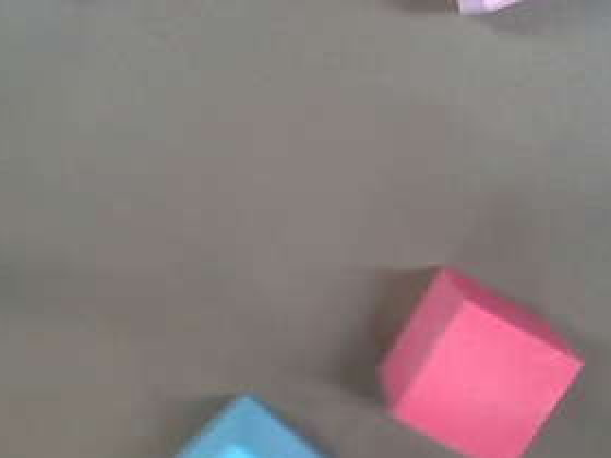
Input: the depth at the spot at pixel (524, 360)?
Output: 359 mm
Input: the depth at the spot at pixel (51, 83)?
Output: 394 mm
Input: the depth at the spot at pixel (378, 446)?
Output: 434 mm
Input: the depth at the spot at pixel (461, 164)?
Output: 403 mm
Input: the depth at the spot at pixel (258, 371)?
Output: 424 mm
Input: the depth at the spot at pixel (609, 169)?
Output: 403 mm
